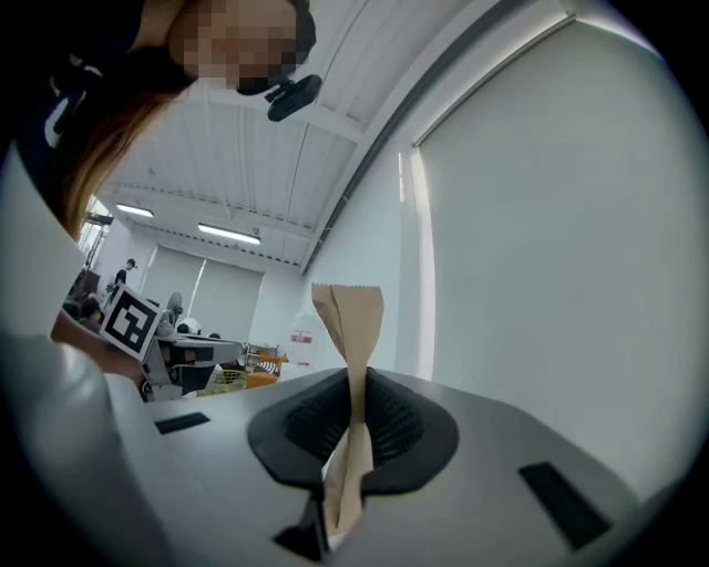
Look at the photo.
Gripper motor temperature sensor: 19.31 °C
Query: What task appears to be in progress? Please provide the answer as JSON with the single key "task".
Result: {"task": "grasping and handling a brown paper packet with the gripper"}
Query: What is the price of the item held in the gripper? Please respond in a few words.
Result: Cannot be determined from the photo
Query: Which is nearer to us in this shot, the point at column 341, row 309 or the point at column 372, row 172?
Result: the point at column 341, row 309
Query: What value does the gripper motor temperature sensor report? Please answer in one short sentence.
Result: The gripper motor temperature sensor reports 19.31 °C.
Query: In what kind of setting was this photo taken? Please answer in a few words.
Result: An indoor room resembling a workspace
